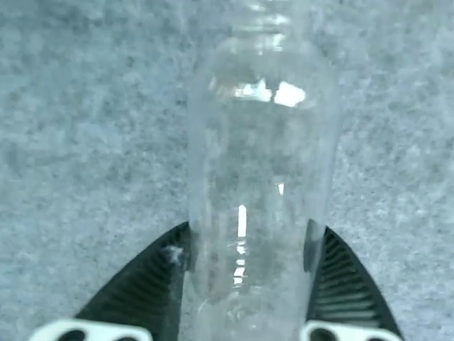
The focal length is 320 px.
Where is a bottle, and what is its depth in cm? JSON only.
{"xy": [265, 117], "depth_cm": 11.0}
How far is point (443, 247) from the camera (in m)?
0.129
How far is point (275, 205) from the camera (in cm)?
11.6
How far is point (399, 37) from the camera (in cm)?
9.9
